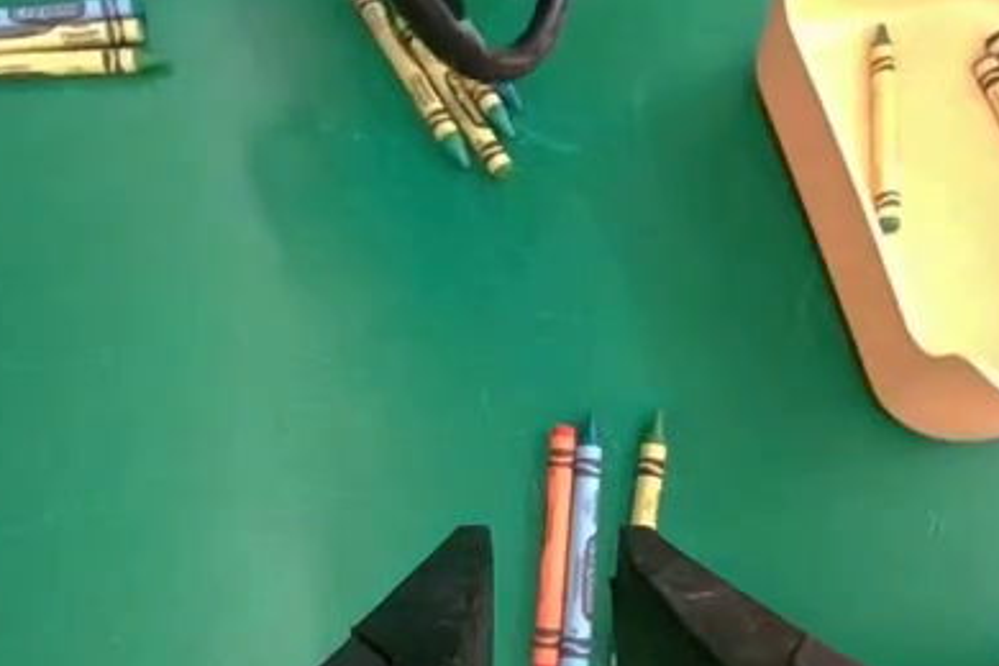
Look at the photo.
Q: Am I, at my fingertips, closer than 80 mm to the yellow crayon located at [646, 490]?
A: No.
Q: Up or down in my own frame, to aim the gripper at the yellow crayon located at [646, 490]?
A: Down.
